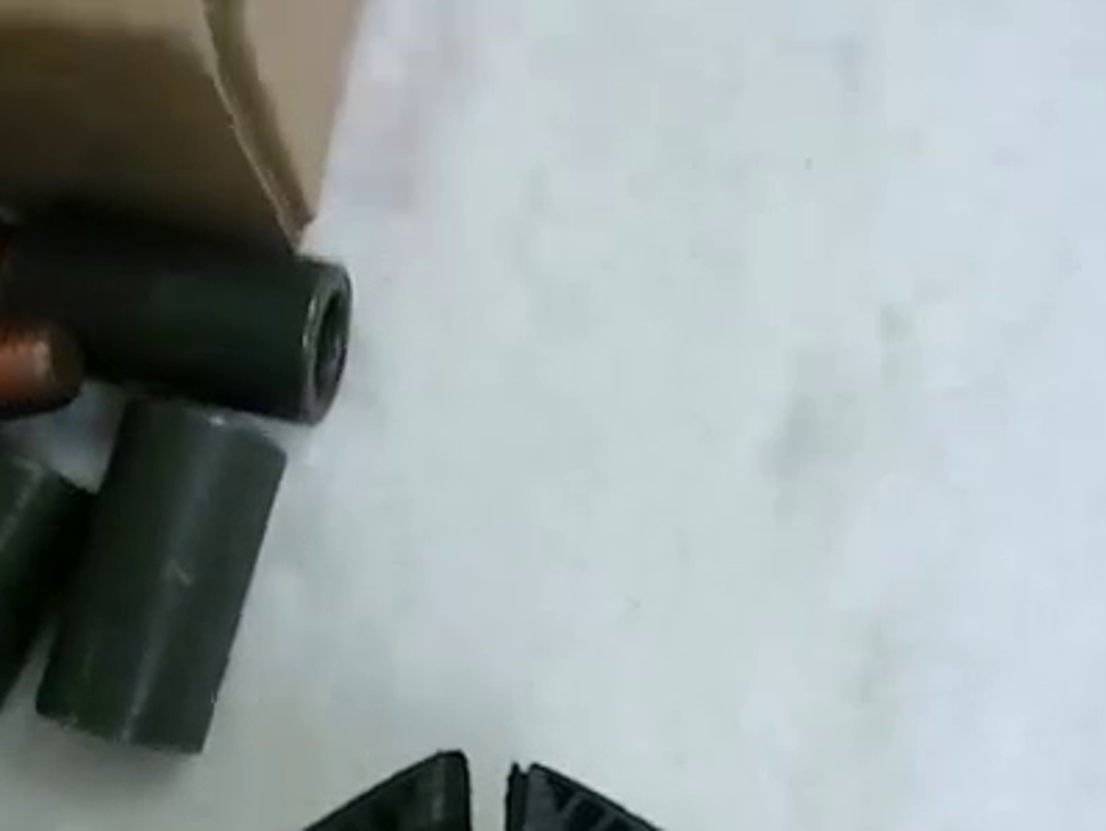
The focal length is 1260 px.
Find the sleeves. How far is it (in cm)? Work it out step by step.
Position in the image: (165, 573)
Edges: (114, 738), (211, 414)
Size in the image = sqrt((211 - 114)^2 + (738 - 414)^2) = 338 px
True size: about 3.5 cm
Distance from the camera = focal length * true size / size in the image = 1260 * 3.5 / 338 = 13.0 cm
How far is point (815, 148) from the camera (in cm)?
15.1
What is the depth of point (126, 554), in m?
0.13
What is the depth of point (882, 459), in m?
0.15
